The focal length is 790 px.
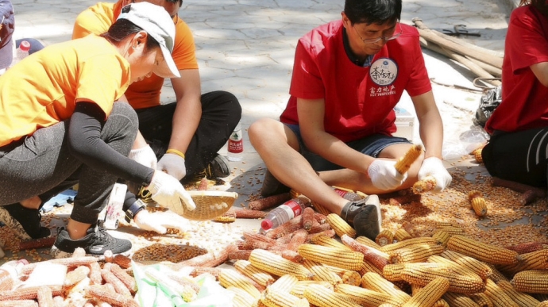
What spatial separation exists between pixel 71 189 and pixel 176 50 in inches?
40.4

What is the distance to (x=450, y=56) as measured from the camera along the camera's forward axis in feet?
22.9

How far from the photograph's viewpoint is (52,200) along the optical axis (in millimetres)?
4377

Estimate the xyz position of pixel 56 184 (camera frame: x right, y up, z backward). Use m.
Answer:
(-1.02, -0.15, -3.66)

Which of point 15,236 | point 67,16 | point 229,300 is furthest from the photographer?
point 67,16

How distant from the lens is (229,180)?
15.8 ft

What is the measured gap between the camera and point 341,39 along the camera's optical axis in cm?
429

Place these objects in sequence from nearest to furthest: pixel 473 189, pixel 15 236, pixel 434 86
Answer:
pixel 15 236, pixel 473 189, pixel 434 86

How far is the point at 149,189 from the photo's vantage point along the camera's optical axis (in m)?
3.49

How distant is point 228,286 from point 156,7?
130 centimetres

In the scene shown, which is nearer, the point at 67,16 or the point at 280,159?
the point at 280,159

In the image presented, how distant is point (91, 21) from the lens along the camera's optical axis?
4.34 metres

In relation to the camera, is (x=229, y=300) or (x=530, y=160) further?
(x=530, y=160)

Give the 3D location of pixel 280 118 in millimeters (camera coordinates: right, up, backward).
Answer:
(40, 210, -4743)

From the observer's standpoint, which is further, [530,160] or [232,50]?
[232,50]

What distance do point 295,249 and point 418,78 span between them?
4.48ft

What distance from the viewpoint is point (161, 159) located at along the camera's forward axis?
442cm

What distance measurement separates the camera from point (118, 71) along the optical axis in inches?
135

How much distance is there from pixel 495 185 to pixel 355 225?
4.24ft

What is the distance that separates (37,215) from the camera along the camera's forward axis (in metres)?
3.92

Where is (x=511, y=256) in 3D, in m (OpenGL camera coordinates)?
(1.02, -0.44, -3.40)

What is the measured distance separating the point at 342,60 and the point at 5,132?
1.83 meters

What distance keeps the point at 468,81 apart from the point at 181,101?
2857 millimetres
